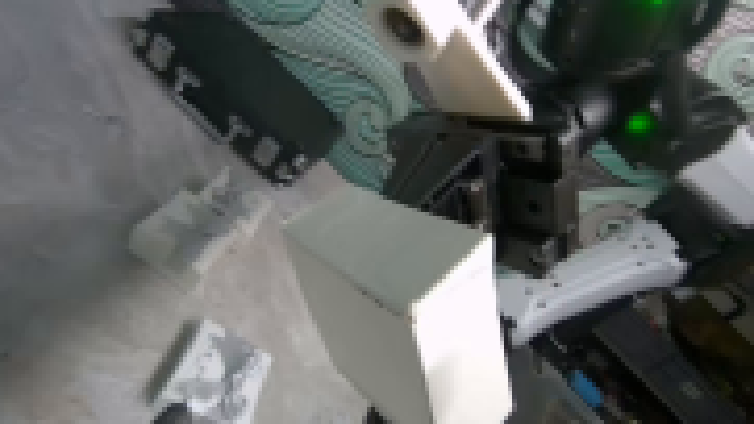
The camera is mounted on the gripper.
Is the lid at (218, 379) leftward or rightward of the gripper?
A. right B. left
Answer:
B.
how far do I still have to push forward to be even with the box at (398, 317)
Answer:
0.6 in.
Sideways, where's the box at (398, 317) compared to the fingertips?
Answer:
Right 0.3 in.
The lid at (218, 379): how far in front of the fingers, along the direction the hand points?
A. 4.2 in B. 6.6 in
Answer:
B.
